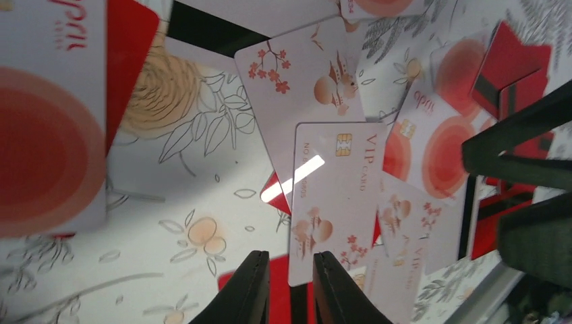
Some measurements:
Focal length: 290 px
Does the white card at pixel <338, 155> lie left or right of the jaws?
Right
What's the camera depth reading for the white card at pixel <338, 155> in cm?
15 centimetres
